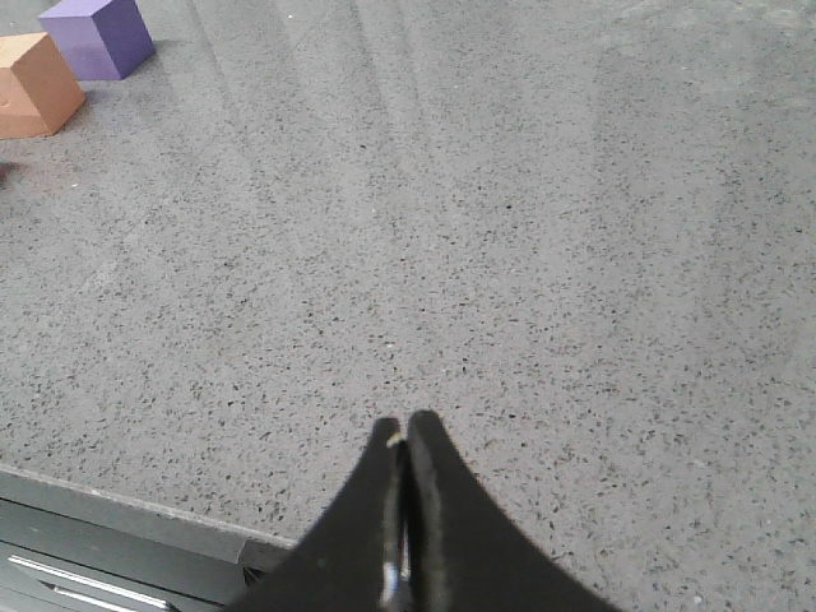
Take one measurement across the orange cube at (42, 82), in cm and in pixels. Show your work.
Real size ≈ 7.9 cm
Opposite edges: (42, 33), (42, 134)
Size in pixels = 134 - 33 = 101 px
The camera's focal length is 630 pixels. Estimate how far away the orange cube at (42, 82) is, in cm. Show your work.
Distance from the camera = focal length * real size / size in pixels = 630 * 7.9 / 101 = 49.3 cm
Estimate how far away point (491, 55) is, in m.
0.515
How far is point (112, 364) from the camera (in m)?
0.328
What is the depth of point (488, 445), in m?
0.263
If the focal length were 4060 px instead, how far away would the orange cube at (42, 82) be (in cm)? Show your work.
Distance from the camera = focal length * real size / size in pixels = 4060 * 7.9 / 101 = 317.6 cm
